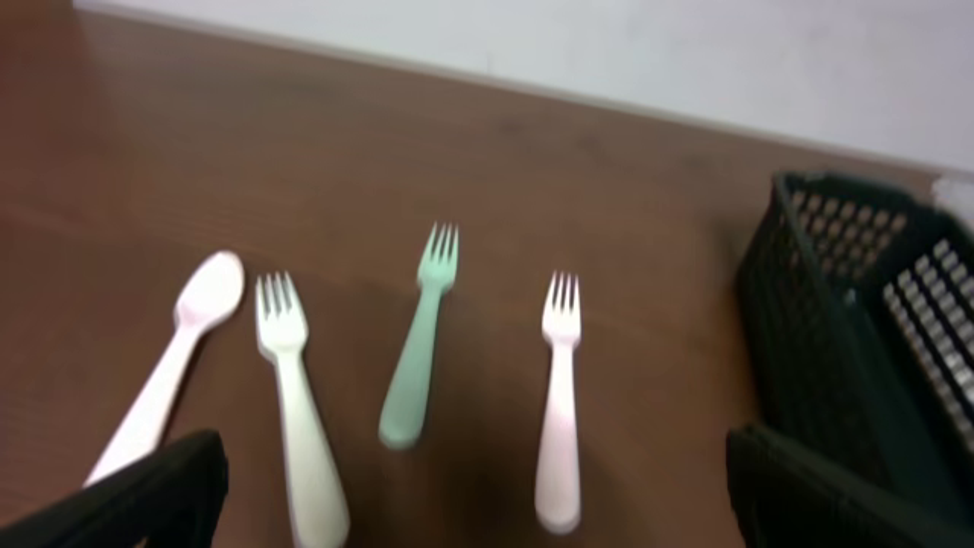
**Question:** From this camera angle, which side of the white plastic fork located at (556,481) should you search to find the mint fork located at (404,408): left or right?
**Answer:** left

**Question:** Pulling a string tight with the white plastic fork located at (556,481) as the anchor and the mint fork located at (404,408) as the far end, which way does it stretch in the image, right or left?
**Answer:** left

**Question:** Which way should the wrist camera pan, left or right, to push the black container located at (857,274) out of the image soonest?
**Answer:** left

